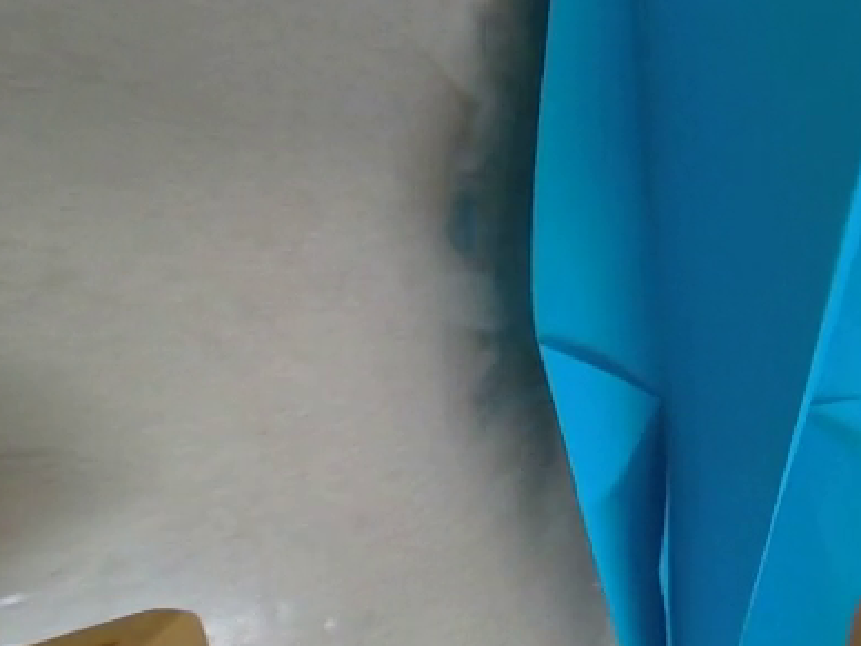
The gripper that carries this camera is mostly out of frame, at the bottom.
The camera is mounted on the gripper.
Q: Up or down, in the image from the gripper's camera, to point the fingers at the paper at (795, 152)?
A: up
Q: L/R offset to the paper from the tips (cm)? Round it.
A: 4 centimetres to the right
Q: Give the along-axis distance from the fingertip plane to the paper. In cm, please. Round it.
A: 5 centimetres
